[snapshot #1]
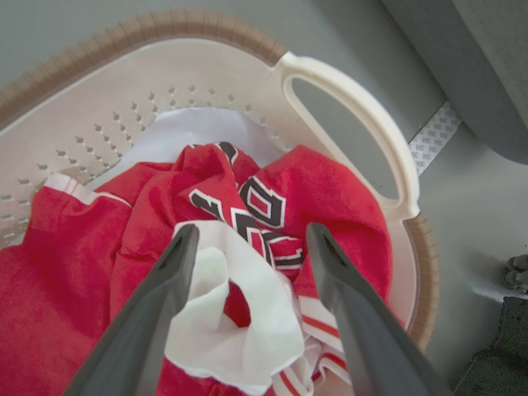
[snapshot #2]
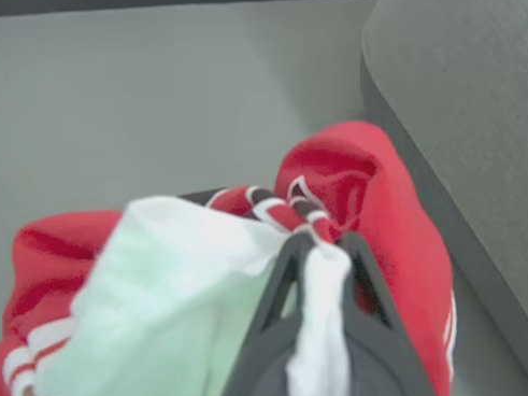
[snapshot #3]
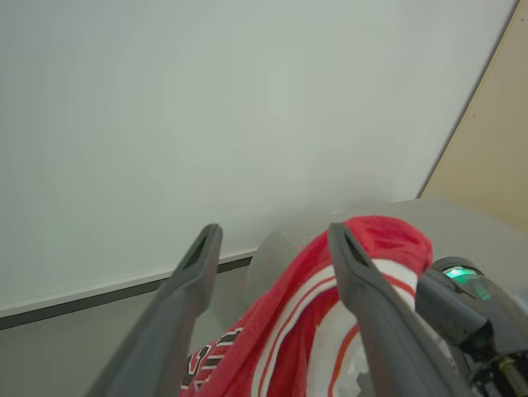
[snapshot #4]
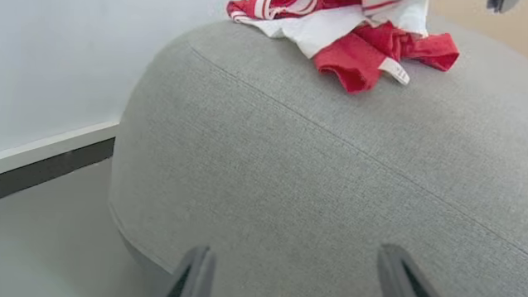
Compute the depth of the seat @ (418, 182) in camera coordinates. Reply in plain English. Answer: 30.6 centimeters, roughly.
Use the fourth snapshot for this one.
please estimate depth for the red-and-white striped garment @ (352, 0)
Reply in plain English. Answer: The red-and-white striped garment @ (352, 0) sits about 39.9 centimeters away.
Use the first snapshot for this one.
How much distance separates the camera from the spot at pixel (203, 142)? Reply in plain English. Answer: It's 21.1 centimeters away.
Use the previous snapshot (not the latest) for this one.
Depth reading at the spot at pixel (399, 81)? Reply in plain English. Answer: Around 101.0 centimeters.
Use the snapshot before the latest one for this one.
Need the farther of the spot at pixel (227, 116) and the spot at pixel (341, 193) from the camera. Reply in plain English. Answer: The spot at pixel (341, 193) is further away.
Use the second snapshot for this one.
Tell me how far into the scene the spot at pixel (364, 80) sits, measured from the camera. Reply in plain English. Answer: About 56.2 centimeters.
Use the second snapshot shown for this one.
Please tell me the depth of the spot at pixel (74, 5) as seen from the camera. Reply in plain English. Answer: 61.8 centimeters, roughly.
